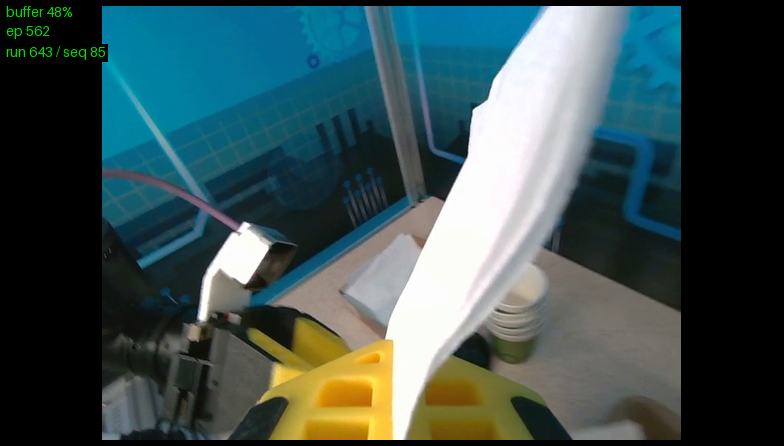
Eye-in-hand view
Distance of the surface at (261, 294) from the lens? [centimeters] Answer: 84.9
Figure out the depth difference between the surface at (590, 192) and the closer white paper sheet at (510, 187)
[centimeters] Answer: 56.1
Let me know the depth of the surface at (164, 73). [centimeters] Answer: 59.1
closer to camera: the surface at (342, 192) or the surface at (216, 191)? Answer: surface at (216, 191)
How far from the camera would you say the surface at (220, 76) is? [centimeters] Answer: 64.3
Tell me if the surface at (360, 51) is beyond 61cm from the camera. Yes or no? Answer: yes
